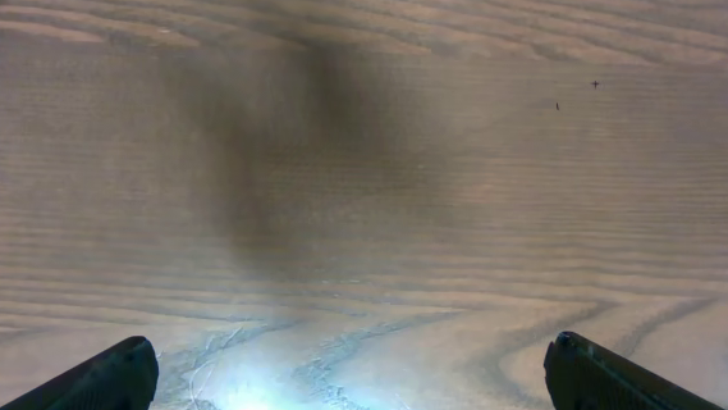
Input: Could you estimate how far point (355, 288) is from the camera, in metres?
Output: ~0.268 metres
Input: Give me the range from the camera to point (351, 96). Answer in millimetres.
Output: ~288 millimetres
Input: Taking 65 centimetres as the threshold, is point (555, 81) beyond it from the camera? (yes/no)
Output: no
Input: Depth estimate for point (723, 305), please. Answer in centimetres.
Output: ~30.9 centimetres
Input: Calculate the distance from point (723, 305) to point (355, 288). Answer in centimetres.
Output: ~27.3 centimetres
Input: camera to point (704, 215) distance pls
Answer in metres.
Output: ~0.318 metres
